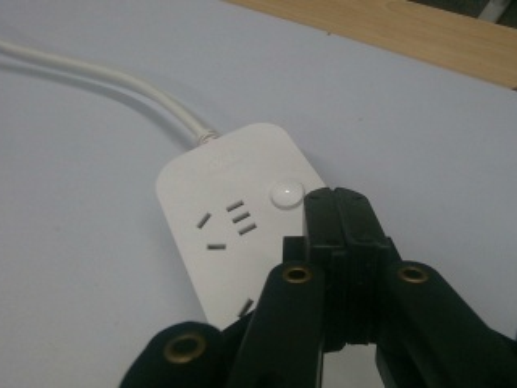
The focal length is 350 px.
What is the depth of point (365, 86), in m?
0.226
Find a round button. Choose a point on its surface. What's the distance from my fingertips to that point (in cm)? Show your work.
Where the fingertips would meet: at (321, 220), depth ≈ 11.2 cm
Round button: at (288, 193), depth ≈ 14.9 cm
Forward = object depth − fingertip depth = 14.9 − 11.2 = 3.7 cm
Right of the fingertips ≈ -1.1 cm
Down from the fingertips ≈ -0.9 cm
Total distance = √(forward² + right² + down²) = √(3.7² + (-1.1)² + (-0.9)²) = 4.0 cm
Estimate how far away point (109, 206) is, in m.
0.190
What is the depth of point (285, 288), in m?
0.069
